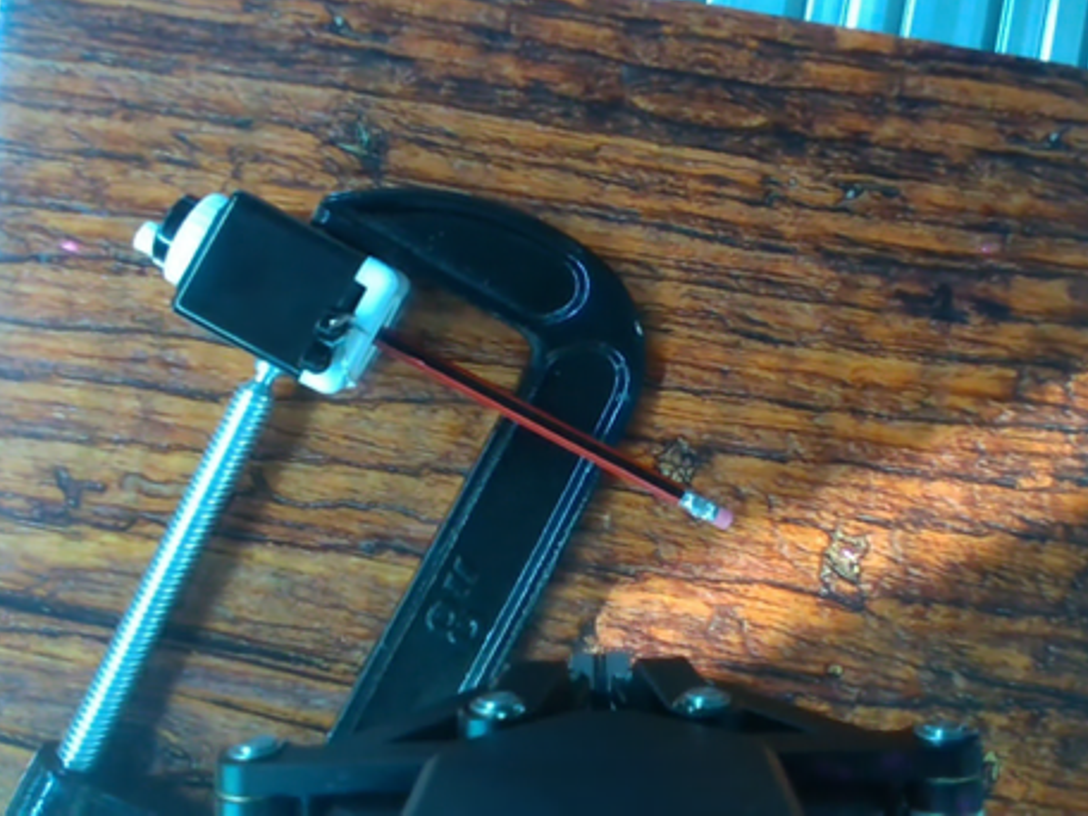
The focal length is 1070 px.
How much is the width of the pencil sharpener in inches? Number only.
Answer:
1.7
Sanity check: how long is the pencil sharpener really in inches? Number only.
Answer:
3.0
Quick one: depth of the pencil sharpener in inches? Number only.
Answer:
13.1
